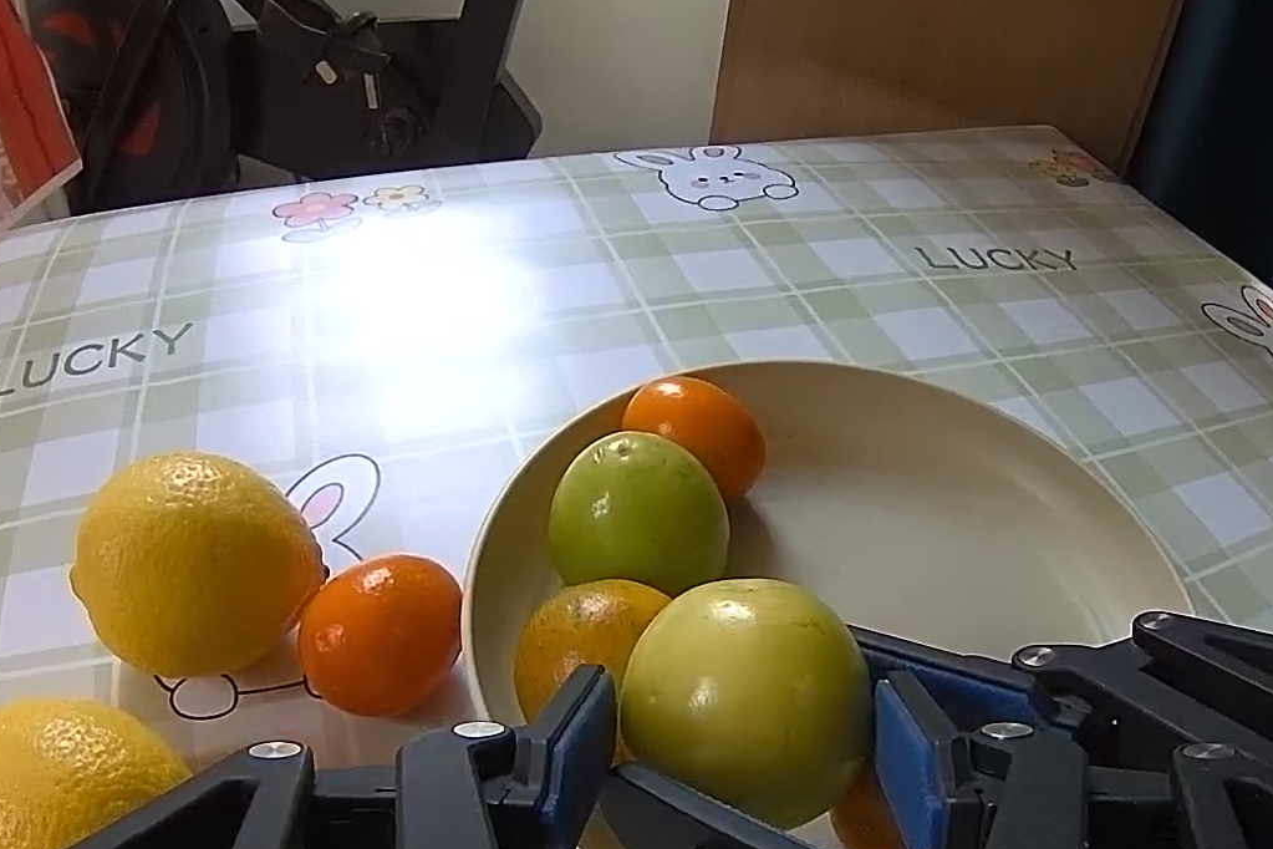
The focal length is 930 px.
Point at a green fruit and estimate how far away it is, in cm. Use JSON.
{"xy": [636, 508], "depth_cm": 21.8}
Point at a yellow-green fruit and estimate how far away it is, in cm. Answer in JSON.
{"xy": [194, 570], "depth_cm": 18.3}
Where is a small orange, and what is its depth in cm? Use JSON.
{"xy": [381, 631], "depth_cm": 19.7}
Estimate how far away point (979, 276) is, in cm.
41.5
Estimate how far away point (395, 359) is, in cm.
31.6
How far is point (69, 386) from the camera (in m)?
0.281
